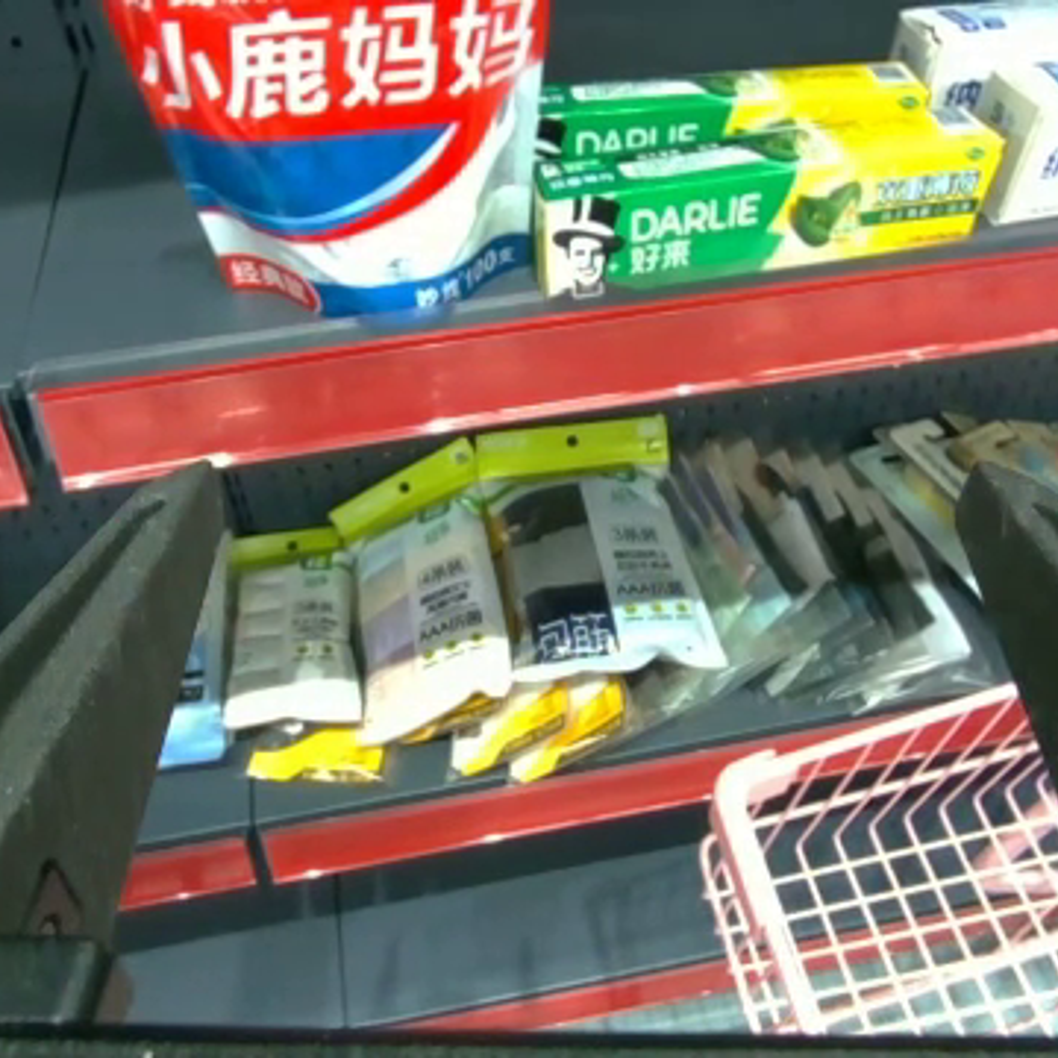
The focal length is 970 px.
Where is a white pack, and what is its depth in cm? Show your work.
Pixel: (289, 671)
Edges: (233, 632), (350, 625)
Span in pixels = sqrt((350 - 233)^2 + (632 - 625)^2) = 117 px
Physical span ≈ 8.4 cm
Depth = focal length * physical span / span in pixels = 970 * 8.4 / 117 = 69.6 cm
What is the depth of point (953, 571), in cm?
73.4
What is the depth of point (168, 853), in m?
0.65
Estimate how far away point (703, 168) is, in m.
0.35
